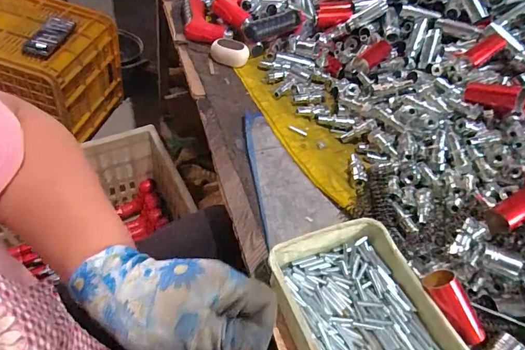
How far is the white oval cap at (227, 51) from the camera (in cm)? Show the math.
Edges: (209, 52), (249, 52)
Actual span ≈ 6.8 cm
Span in pixels = 249 - 209 = 40 px
Focal length ≈ 370 px
Depth = focal length × actual span / span in pixels = 370 × 6.8 / 40 = 62.9 cm
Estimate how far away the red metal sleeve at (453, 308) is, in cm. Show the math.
Edges: (432, 271), (482, 342)
Actual span ≈ 8.1 cm
Span in pixels = √((482 - 432)² + (342 - 271)²) = 87 px
Depth = focal length × actual span / span in pixels = 370 × 8.1 / 87 = 34.4 cm
